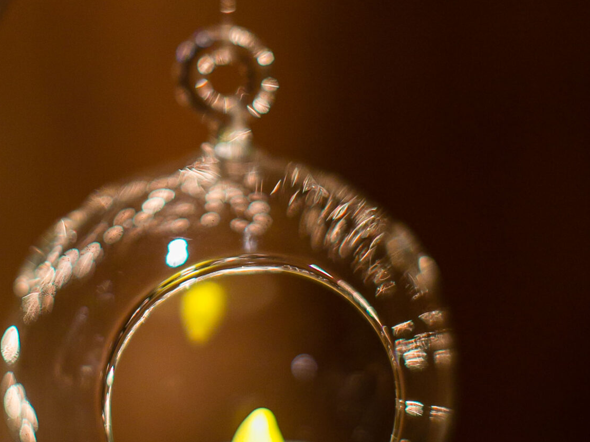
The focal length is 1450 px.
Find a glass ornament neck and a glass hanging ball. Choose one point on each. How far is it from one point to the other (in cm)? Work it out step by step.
Glass ornament neck: pixel (232, 97), depth ~ 34.2 cm
Glass hanging ball: pixel (228, 361), depth ~ 30.2 cm
Gap across the image ~ 5.5 cm
Depth gap = 34.2 - 30.2 = 4.0 cm
Total distance = sqrt(gap across the image**2 + depth gap**2) = sqrt(5.5**2 + 4.0**2) = 6.8 cm
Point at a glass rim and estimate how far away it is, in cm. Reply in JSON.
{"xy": [255, 268], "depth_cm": 29.8}
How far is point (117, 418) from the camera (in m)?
0.301
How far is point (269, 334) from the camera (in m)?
0.303
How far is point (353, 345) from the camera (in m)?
0.305
